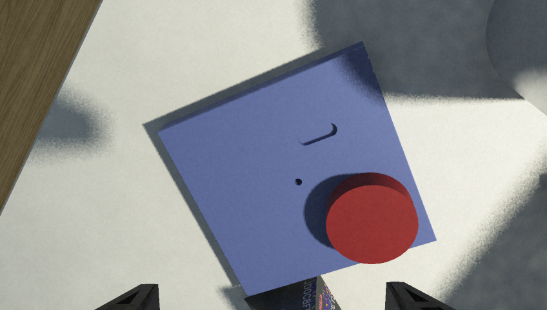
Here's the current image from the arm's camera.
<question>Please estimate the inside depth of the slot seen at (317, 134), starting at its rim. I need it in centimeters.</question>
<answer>0.3</answer>
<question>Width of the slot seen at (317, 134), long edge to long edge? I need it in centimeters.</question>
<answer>0.8</answer>
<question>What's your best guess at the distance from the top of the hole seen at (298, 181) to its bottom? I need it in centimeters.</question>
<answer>0.8</answer>
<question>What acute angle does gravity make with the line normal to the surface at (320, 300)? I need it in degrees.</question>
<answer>90</answer>
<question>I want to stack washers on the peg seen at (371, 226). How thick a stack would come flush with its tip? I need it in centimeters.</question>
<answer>1.8</answer>
